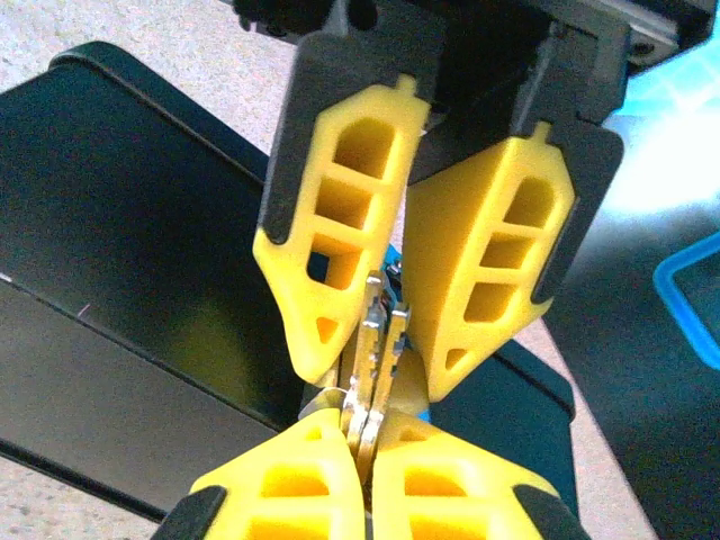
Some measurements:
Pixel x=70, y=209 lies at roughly 0.113 m from the camera.
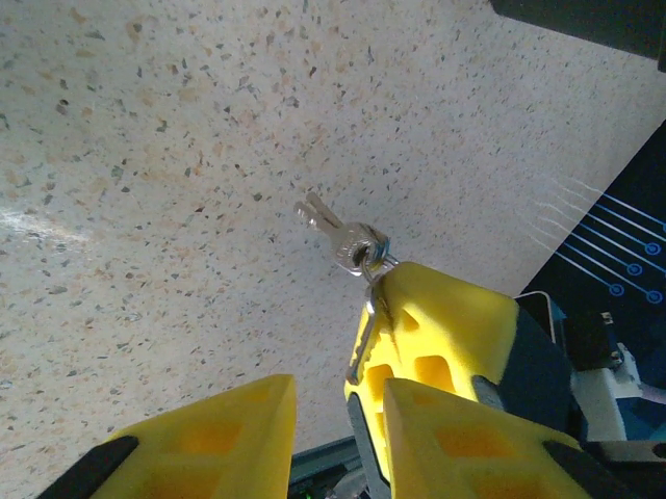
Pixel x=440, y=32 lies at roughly 0.165 m from the camera.
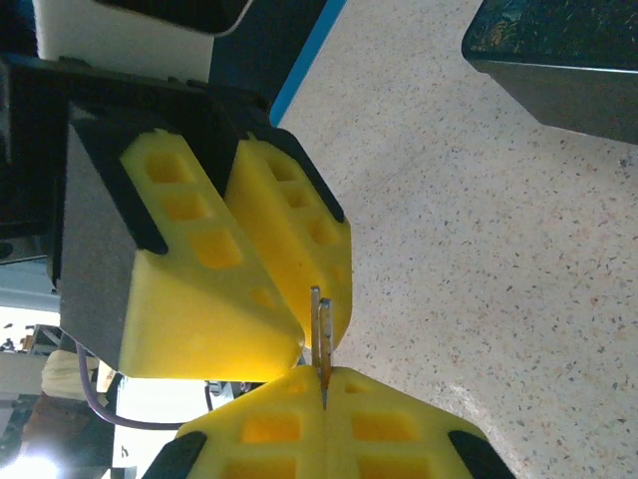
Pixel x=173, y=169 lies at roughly 0.095 m from the camera.
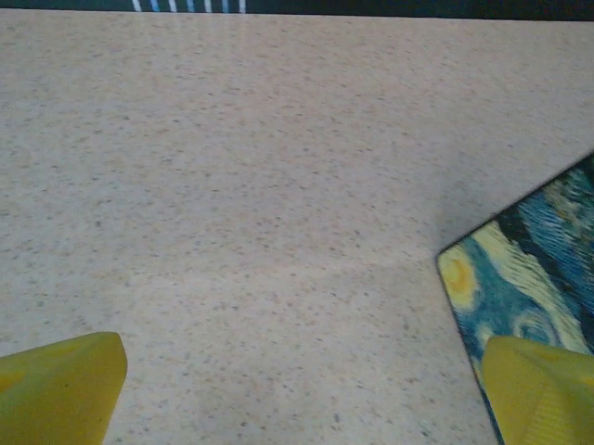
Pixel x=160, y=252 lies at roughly 0.284 m from the camera.
